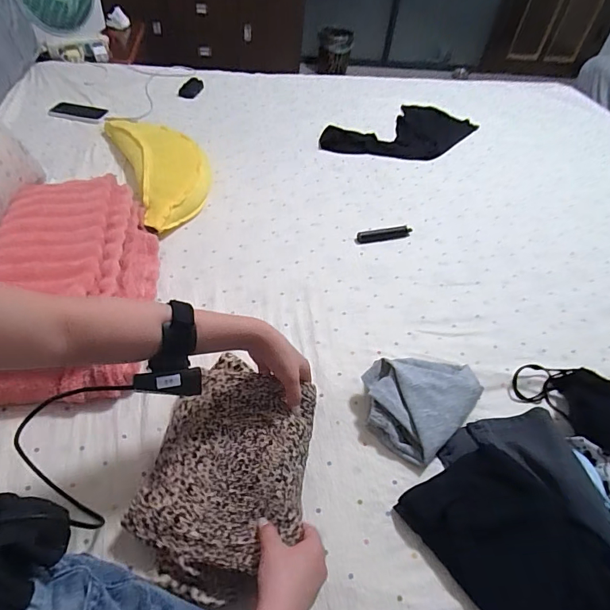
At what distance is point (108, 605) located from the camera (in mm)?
310

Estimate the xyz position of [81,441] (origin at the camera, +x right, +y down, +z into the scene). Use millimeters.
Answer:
(-297, 183, 536)

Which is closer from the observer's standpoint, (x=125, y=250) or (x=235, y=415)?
(x=235, y=415)

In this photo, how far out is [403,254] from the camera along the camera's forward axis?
88.5 cm

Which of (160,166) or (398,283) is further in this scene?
(160,166)

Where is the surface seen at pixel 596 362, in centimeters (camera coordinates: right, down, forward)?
(50.8, 10.1, 71.4)

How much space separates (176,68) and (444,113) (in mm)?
909

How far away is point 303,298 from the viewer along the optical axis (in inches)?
29.84

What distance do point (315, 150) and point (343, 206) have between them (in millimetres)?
283

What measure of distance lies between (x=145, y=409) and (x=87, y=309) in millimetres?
248

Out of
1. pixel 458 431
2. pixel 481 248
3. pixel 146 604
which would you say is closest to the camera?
pixel 146 604

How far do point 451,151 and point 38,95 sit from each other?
1207mm

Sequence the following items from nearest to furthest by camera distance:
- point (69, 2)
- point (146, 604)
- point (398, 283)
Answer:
point (146, 604) < point (398, 283) < point (69, 2)

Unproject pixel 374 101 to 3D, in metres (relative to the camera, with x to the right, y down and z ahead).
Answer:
(0.231, -0.669, 1.424)

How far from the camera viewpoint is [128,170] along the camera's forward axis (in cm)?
102.2

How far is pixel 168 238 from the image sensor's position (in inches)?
33.03

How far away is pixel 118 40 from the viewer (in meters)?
1.726

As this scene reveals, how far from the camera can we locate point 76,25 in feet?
5.143

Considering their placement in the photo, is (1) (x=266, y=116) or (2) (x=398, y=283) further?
(1) (x=266, y=116)

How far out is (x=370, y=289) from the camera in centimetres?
79.4

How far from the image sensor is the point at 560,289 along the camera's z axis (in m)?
0.841

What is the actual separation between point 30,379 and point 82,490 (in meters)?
0.160

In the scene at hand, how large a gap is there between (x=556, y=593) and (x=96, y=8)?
2.105m
